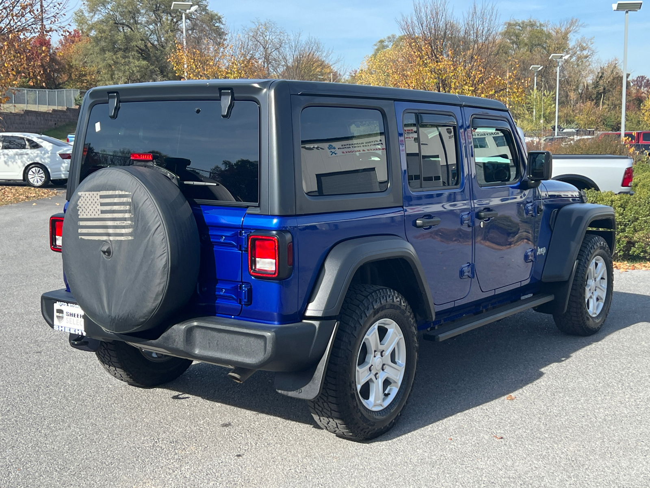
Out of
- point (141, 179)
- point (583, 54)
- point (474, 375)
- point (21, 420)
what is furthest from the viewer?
point (583, 54)

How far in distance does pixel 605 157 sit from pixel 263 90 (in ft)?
36.2

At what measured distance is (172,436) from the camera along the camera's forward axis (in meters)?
3.88

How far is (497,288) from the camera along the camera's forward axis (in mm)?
5082

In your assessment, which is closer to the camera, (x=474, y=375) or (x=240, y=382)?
(x=240, y=382)

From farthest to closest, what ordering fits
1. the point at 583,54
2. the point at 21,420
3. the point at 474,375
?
the point at 583,54 > the point at 474,375 > the point at 21,420

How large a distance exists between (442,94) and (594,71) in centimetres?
6058

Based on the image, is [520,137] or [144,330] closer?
[144,330]

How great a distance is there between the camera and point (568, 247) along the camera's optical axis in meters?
5.64

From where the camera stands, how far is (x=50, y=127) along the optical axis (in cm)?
4266

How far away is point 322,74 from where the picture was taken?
4169cm

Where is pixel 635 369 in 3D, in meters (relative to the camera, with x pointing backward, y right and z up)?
(-5.09, 2.38, -0.96)

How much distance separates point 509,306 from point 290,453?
235cm

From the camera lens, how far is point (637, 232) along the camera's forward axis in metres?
9.55

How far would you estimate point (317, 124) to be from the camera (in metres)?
3.62

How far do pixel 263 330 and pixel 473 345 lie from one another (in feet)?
9.63

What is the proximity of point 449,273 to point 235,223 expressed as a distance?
170 cm

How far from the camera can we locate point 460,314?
15.7 ft

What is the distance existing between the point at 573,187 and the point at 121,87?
164 inches

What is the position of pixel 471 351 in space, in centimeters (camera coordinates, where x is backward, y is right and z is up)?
(-557, 123, -90)

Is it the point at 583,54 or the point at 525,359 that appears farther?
the point at 583,54

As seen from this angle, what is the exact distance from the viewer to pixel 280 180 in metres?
3.33

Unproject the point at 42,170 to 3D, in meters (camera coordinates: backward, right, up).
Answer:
(-18.97, -8.07, 2.10)
